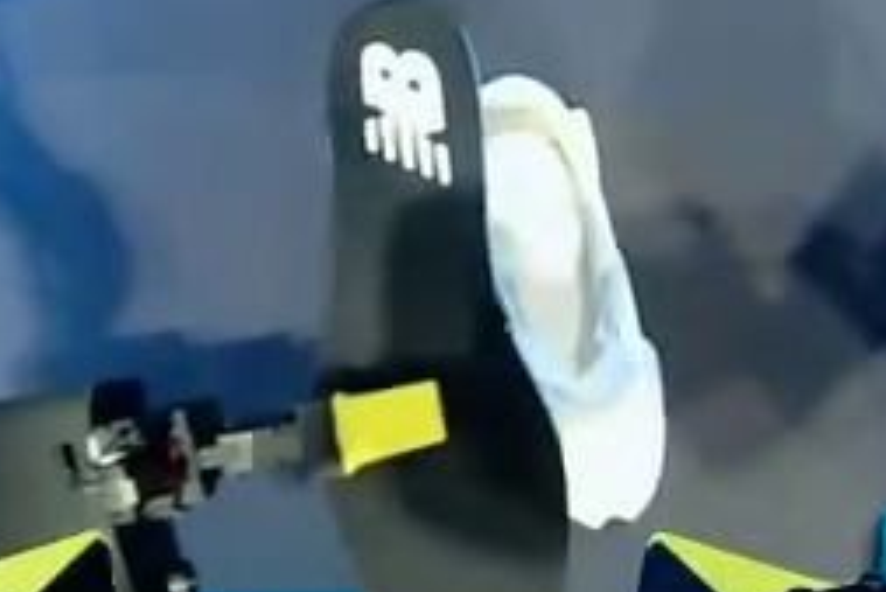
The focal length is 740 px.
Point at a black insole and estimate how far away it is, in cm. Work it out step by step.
Pixel: (457, 530)
Edge pixels: (322, 350), (502, 324)
Size in pixels = √((502 - 322)² + (350 - 324)²) = 182 px
Physical size ≈ 6.5 cm
Depth = focal length × physical size / size in pixels = 740 × 6.5 / 182 = 26.4 cm
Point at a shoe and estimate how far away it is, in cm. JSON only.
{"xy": [558, 267], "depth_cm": 40.6}
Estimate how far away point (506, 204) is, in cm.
42.4
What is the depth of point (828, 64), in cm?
45.6
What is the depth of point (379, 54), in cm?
28.0
